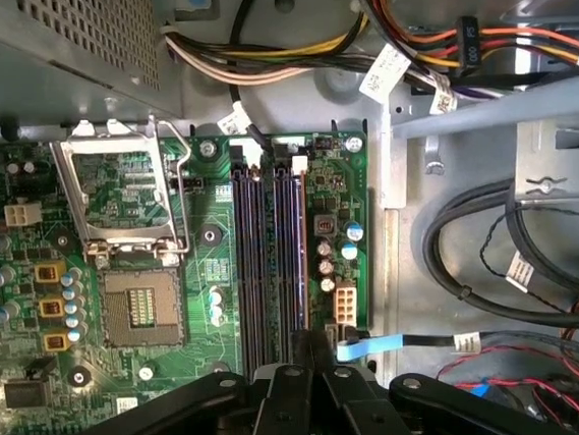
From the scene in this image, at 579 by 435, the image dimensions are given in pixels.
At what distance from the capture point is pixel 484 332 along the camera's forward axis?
0.689 ft

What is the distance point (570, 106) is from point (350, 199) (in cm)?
12.6

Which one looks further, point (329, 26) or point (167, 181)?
point (329, 26)

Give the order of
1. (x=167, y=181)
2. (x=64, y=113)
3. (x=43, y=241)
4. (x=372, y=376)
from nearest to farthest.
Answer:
(x=372, y=376), (x=64, y=113), (x=167, y=181), (x=43, y=241)

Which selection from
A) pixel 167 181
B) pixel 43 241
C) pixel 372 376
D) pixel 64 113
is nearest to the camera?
pixel 372 376

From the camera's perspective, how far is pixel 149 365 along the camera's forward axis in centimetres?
21.2

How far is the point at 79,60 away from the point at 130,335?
0.154m

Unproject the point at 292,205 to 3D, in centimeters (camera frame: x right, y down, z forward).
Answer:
(0.1, -0.6, 19.6)

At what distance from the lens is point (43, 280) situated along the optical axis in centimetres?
19.5

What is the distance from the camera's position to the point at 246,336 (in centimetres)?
20.7

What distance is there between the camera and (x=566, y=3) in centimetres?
16.7

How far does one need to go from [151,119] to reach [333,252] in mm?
106

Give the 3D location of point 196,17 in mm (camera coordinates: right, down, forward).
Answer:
(-46, -98, 197)

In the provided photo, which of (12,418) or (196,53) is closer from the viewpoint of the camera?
(196,53)

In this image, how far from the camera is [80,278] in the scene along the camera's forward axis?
0.668 feet

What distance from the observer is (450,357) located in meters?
0.229

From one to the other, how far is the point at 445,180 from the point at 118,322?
0.188 meters

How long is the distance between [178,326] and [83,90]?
0.133 m

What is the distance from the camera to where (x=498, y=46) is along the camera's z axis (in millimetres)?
179

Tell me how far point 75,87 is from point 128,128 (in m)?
0.067

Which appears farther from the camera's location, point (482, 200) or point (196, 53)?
point (482, 200)

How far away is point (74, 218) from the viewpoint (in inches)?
7.27

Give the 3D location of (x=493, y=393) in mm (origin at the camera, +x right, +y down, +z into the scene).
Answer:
(97, 84, 192)
